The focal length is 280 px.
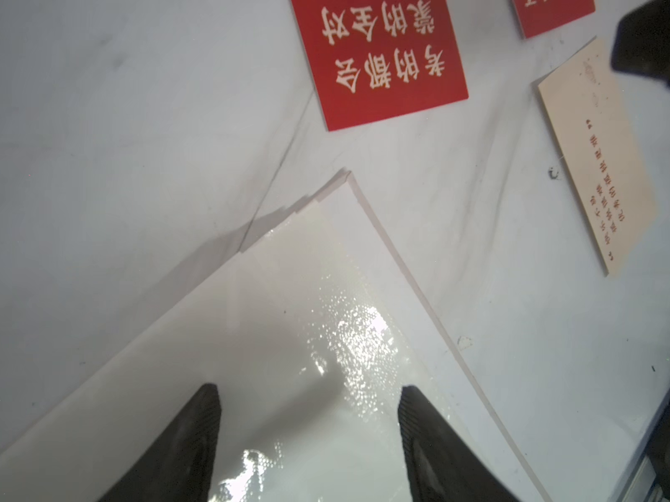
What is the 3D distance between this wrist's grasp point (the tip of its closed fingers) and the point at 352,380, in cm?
3.9

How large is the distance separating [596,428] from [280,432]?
0.761ft

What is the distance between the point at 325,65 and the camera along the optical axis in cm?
12.7

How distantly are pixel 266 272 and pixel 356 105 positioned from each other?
85mm

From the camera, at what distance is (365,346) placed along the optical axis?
13.4 centimetres

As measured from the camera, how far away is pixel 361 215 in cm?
13.4

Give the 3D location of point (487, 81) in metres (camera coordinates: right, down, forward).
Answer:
(0.089, -0.093, 0.170)

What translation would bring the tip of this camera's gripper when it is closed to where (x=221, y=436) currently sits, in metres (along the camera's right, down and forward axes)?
(-0.037, 0.018, 0.010)

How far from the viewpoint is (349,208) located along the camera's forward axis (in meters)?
0.131

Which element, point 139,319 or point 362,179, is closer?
point 139,319

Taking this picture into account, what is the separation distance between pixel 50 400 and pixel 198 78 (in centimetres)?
11.8

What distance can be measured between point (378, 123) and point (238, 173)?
0.240 feet

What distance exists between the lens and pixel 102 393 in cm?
9.0

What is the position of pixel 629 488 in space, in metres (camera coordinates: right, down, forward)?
(0.222, 0.169, 0.232)

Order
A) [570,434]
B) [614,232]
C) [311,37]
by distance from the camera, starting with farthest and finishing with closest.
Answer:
1. [614,232]
2. [570,434]
3. [311,37]

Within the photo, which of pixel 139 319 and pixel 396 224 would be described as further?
pixel 396 224

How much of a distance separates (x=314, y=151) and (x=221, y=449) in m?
0.119

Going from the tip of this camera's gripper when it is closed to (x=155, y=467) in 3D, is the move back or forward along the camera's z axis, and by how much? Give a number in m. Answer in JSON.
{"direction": "back", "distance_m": 0.035}

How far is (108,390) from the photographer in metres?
0.091

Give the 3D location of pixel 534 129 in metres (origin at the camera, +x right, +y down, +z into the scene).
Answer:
(0.127, -0.073, 0.188)

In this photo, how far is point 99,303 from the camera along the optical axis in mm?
93

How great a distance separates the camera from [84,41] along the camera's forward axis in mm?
90

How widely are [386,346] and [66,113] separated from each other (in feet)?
0.500

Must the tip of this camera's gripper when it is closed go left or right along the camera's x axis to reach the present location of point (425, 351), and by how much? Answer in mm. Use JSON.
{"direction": "right", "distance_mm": 52}

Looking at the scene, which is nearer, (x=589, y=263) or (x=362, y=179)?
(x=362, y=179)

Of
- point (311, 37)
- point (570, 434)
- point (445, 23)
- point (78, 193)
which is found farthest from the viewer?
point (570, 434)

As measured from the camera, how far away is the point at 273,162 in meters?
0.117
